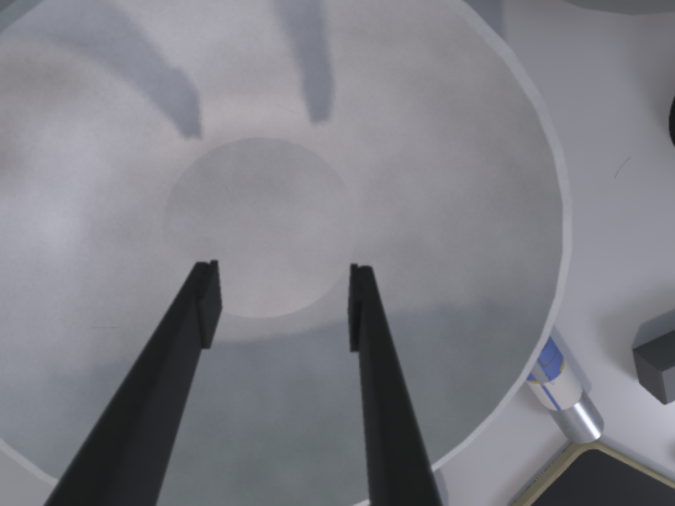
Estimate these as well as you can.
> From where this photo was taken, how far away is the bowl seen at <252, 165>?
18.6 cm
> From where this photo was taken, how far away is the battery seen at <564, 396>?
23.8 cm
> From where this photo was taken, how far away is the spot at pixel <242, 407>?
20.9 cm
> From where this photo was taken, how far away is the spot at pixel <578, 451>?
27.6 cm
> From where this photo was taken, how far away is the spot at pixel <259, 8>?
14.3 cm
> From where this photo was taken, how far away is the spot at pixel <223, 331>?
21.0 cm
